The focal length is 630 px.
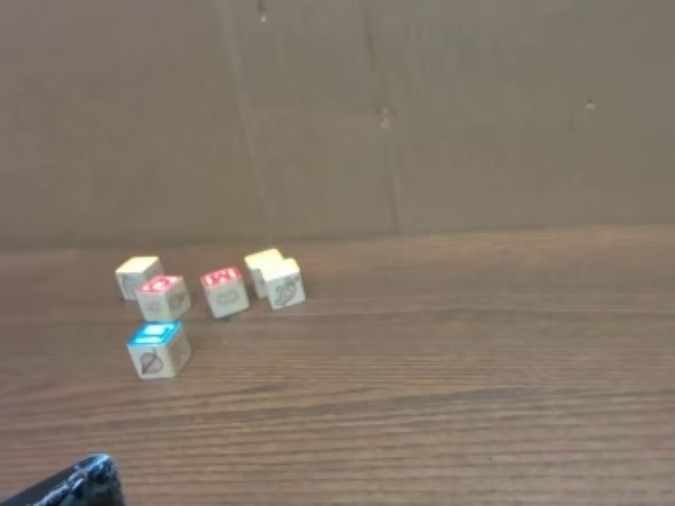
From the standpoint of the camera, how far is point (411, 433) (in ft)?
1.24

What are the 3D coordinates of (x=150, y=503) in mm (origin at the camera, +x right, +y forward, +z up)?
(-103, 370, -141)

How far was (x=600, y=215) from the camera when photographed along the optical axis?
1.902ft

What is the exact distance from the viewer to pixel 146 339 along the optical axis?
1.579ft

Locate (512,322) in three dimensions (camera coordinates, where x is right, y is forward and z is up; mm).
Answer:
(133, 463, -52)

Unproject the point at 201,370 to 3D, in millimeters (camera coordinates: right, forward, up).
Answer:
(-99, 486, -88)

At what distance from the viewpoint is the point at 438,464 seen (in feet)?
1.14

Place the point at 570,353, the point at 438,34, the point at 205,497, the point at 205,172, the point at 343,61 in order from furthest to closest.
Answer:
the point at 205,172
the point at 343,61
the point at 438,34
the point at 570,353
the point at 205,497

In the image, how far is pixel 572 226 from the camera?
59.2 cm

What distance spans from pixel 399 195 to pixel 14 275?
1.429ft

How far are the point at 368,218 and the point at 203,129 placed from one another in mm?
193

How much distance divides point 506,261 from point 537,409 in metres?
0.21

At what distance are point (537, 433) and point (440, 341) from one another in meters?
0.12

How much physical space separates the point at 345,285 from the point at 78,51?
36.9 cm

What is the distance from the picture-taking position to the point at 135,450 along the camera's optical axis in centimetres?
41.7

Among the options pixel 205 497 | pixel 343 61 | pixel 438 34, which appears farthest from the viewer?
pixel 343 61

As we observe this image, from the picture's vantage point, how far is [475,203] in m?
0.61

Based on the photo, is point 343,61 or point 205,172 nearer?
point 343,61

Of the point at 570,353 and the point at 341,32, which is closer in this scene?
the point at 570,353

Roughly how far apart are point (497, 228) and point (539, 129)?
0.11 meters

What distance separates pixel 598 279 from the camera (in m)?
0.49

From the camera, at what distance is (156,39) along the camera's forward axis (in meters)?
0.65

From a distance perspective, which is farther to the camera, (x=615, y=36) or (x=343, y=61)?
(x=343, y=61)
